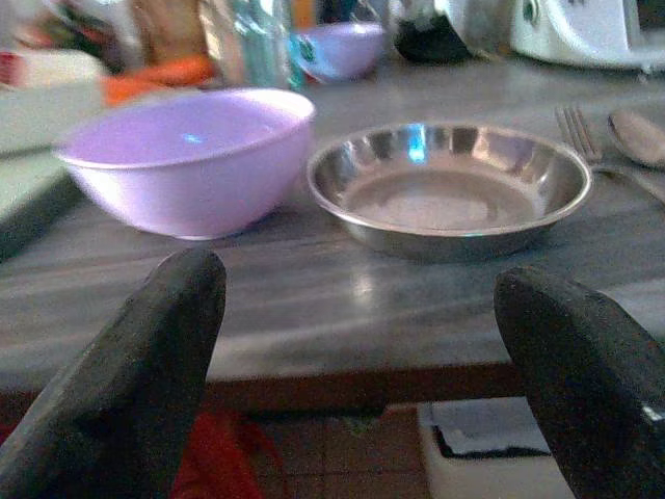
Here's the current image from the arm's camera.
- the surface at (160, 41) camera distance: 25 inches.
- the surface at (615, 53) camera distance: 19 inches.
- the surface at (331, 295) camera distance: 8 inches.
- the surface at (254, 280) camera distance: 9 inches.
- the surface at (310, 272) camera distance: 9 inches.
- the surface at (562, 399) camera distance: 3 inches.
